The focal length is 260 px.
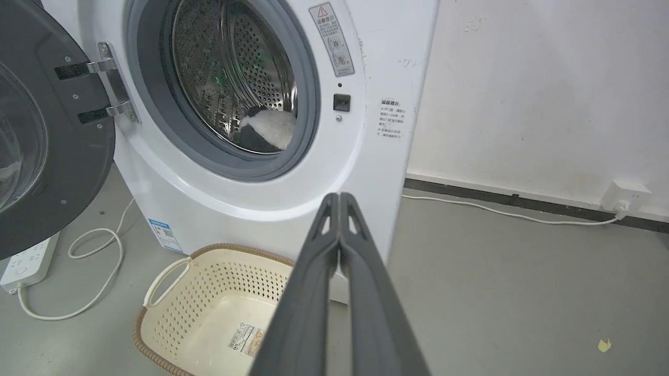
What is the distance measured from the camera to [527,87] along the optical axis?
0.692 m

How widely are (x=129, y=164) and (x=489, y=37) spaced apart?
3.047 feet

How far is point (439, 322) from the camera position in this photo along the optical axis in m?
0.575

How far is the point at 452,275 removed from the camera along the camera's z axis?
676 mm

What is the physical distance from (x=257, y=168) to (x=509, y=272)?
0.703 metres

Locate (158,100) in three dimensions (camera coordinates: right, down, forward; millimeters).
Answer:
(-315, -153, 453)

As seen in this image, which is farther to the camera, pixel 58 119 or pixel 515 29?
pixel 515 29

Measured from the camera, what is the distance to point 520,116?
0.734m

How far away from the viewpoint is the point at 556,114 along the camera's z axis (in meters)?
0.701

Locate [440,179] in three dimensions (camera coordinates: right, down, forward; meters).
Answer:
(0.389, -0.023, 0.921)

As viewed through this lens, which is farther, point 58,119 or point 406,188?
point 406,188

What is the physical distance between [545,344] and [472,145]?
0.560m

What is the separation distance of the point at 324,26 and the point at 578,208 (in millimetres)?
995

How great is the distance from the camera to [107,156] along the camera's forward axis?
459 mm

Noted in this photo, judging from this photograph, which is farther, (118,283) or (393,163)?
(118,283)

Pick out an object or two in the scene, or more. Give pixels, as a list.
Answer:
- power strip [25, 261]

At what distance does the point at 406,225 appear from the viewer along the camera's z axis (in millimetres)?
829

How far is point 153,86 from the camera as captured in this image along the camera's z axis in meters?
0.445
